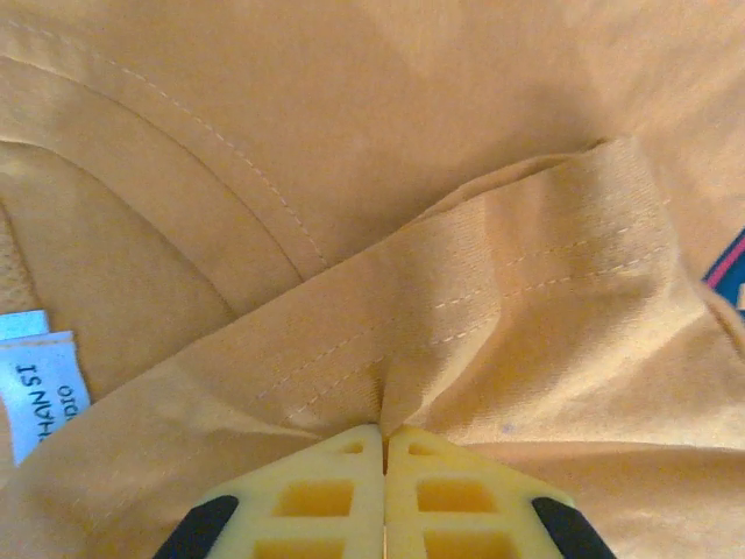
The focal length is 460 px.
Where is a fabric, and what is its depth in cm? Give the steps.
Position in the image: (300, 221)
Edges: (33, 279), (697, 279)
Span in pixels = 697 − 33 = 664 px
True span ≈ 14.6 cm
Distance from the camera = focal length × true span ÷ span in pixels = 460 × 14.6 ÷ 664 = 10.1 cm
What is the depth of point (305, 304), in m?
0.09
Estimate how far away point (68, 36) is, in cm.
8.7
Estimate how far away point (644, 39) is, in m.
0.09
